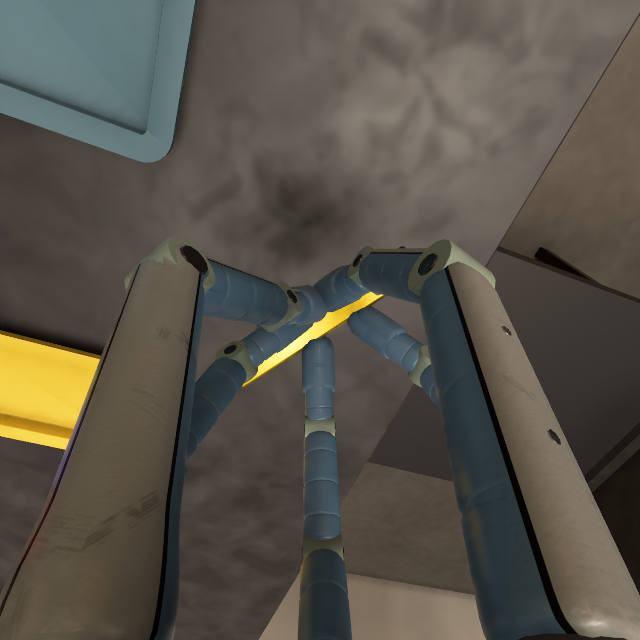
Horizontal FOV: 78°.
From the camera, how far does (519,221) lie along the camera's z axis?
41.29 inches

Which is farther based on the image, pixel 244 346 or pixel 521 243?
pixel 521 243

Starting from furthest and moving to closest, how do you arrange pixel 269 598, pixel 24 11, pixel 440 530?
pixel 440 530 > pixel 269 598 > pixel 24 11

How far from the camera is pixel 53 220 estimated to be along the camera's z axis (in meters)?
0.24

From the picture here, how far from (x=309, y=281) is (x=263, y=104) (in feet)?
0.35

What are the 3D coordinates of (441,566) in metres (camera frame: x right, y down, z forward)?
(0.584, 1.185, 1.891)

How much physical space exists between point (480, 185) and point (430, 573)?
2.18 m

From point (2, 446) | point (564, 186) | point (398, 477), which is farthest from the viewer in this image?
point (398, 477)

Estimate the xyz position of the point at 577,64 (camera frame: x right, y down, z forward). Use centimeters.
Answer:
(13.6, -13.5, 20.8)

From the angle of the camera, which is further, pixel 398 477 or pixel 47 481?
pixel 398 477

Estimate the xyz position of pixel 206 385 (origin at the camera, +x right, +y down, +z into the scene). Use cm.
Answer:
(-3.9, 2.3, 13.5)

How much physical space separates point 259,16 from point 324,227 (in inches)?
4.38

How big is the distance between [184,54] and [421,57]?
0.393ft

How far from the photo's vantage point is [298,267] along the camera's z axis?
0.859 feet

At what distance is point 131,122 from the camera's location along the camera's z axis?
214 mm

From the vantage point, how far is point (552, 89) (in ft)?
0.70

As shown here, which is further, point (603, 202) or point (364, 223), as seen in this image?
point (603, 202)

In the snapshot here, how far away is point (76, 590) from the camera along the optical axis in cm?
3.5

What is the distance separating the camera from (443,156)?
229mm

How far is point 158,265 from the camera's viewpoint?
0.08m

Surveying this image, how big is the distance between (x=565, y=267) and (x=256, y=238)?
974mm

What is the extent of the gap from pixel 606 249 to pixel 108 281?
1.27 meters

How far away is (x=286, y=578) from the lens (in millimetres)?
455
